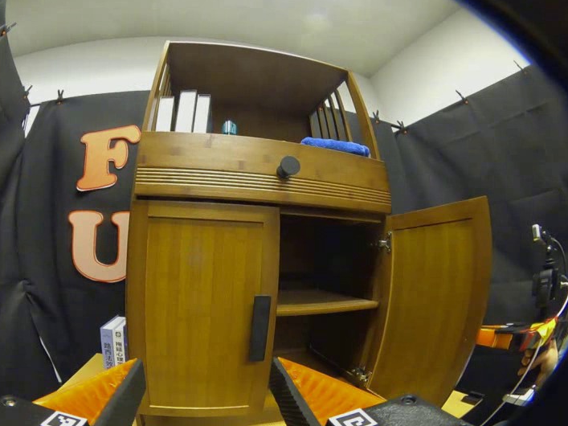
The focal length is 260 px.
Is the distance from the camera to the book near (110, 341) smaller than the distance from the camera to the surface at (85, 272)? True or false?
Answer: True.
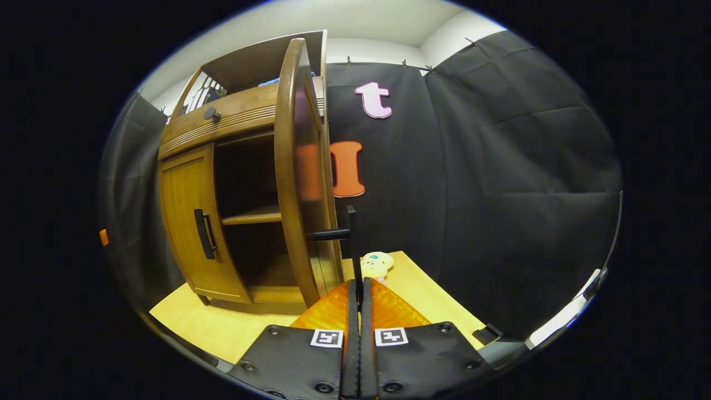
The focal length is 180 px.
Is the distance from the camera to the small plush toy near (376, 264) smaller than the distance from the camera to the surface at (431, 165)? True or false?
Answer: True.
